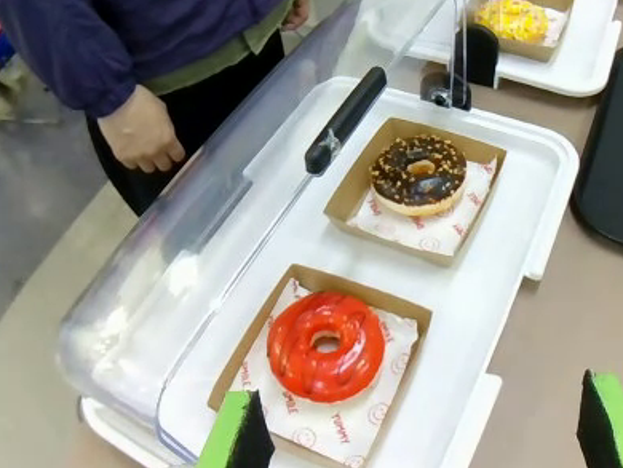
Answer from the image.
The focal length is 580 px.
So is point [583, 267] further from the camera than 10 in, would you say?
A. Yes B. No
A

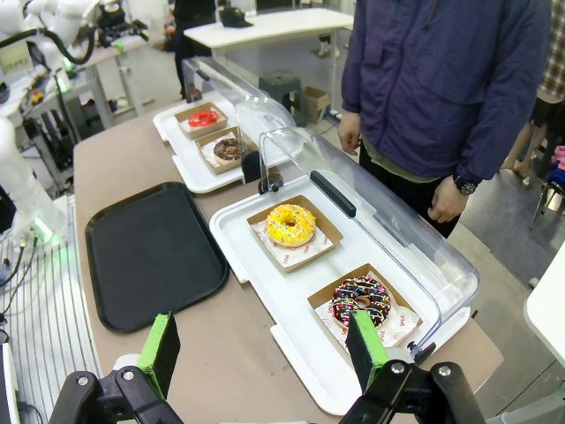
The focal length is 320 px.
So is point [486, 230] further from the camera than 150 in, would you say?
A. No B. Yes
A

